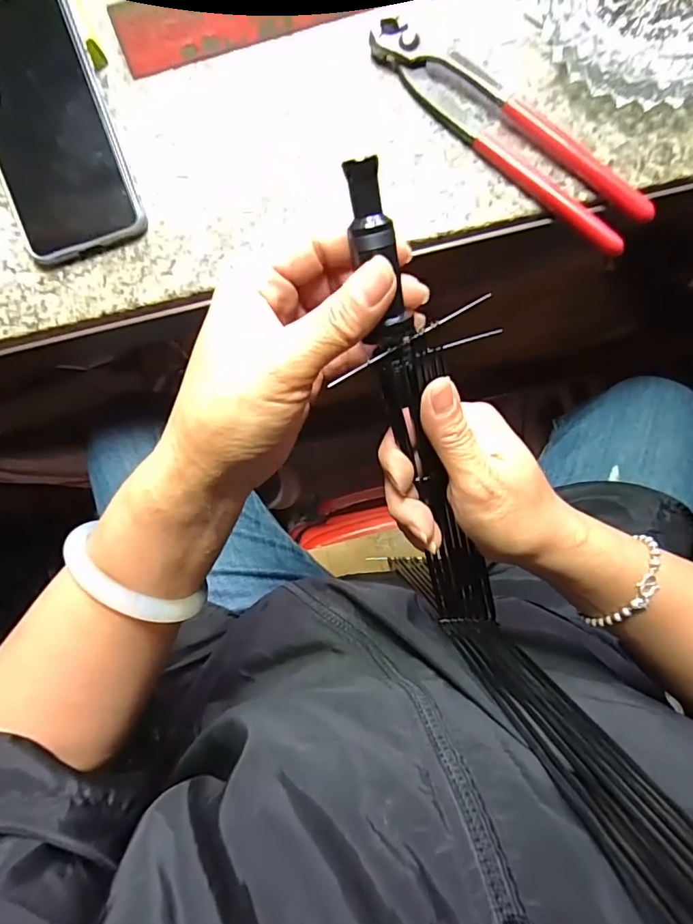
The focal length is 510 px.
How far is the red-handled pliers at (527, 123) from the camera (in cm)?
30.5
